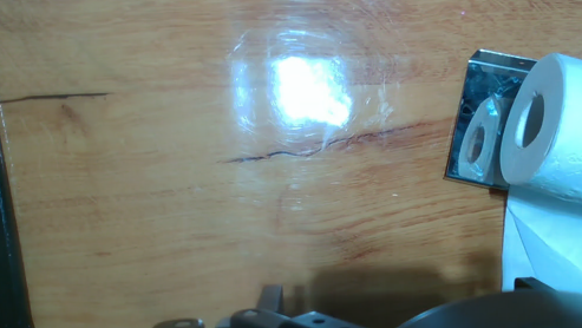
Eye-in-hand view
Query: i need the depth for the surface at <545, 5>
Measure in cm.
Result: Approximately 41.8 centimeters.
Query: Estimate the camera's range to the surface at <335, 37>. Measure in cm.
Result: Approximately 42.4 centimeters.
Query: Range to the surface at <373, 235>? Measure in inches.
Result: Approximately 16.7 inches.
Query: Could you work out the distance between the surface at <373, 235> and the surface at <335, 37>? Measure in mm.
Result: Approximately 161 millimeters.
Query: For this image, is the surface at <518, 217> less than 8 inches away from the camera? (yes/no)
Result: No.
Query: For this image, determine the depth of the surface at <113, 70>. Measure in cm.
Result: Approximately 43.1 centimeters.
